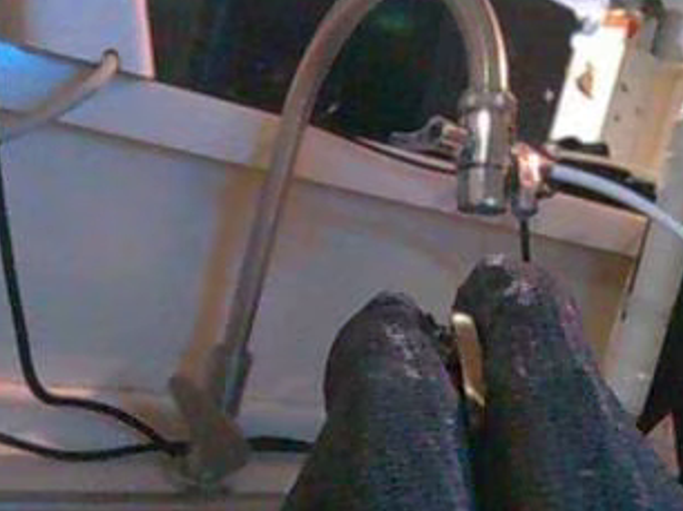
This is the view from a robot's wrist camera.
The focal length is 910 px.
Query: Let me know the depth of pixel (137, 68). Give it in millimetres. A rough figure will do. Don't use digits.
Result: Four hundred ninety-three millimetres
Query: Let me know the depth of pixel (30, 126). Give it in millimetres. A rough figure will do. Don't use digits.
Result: Four hundred sixty-eight millimetres
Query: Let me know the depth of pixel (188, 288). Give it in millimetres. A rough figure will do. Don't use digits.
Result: Five hundred eighty-three millimetres
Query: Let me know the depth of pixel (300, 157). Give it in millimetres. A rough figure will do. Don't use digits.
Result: Five hundred sixty-five millimetres
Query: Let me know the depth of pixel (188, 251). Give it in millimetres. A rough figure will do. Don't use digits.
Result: Five hundred seventy-seven millimetres
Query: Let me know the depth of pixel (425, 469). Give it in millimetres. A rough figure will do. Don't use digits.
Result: Sixty-five millimetres
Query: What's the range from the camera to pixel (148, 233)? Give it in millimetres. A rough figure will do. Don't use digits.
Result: Five hundred fifty-nine millimetres
